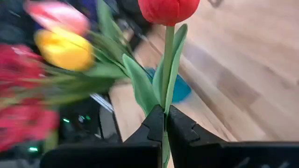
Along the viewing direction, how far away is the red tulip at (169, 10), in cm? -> Approximately 8.3cm.
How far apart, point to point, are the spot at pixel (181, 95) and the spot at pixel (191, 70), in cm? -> It comes to 7.8cm.
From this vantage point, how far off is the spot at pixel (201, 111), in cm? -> Looks like 34.5cm.
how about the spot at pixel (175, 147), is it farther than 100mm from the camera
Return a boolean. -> false
